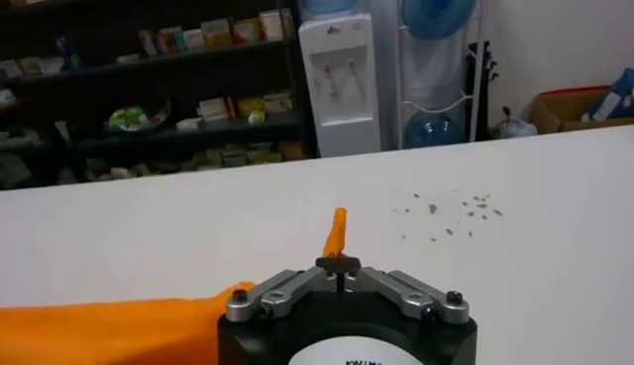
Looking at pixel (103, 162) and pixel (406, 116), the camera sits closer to pixel (406, 116).
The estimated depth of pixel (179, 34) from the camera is five feet.
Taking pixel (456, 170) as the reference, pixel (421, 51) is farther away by four feet.
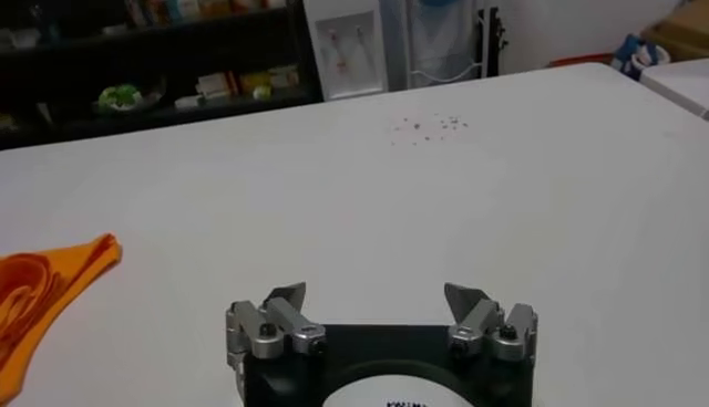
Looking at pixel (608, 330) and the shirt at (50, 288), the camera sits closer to pixel (608, 330).
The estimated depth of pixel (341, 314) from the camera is one foot.
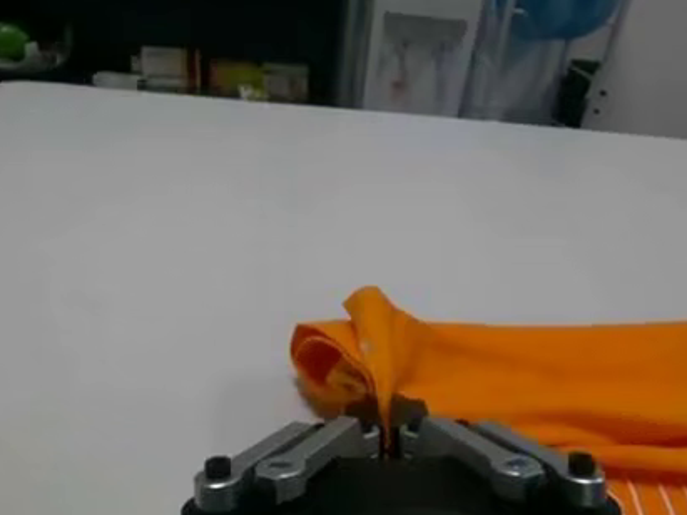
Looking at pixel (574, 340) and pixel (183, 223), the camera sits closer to pixel (574, 340).
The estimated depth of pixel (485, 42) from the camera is six feet.
